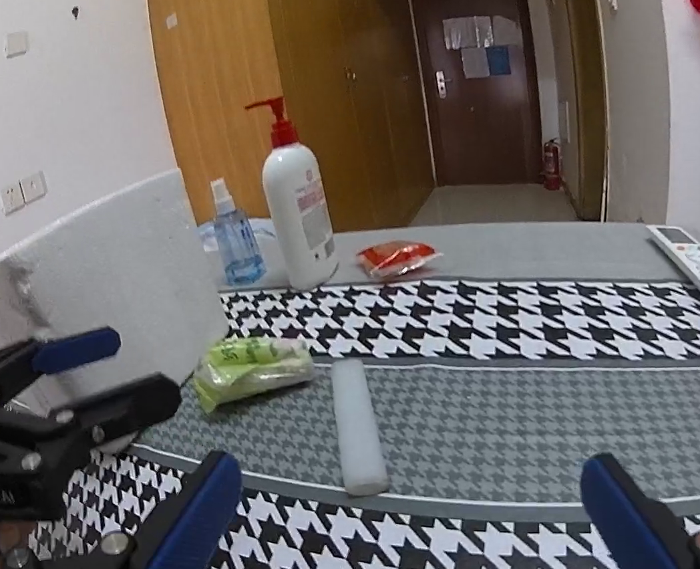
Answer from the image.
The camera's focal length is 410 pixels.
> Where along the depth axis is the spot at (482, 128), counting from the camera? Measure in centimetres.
~347.4 centimetres.
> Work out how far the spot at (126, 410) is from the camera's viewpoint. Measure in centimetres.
~12.6 centimetres.
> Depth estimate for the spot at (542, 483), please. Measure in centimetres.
~16.5 centimetres.
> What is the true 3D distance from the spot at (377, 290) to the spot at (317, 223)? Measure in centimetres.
~9.6 centimetres.
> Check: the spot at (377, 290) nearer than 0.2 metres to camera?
No.
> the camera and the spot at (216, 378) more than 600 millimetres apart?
No.
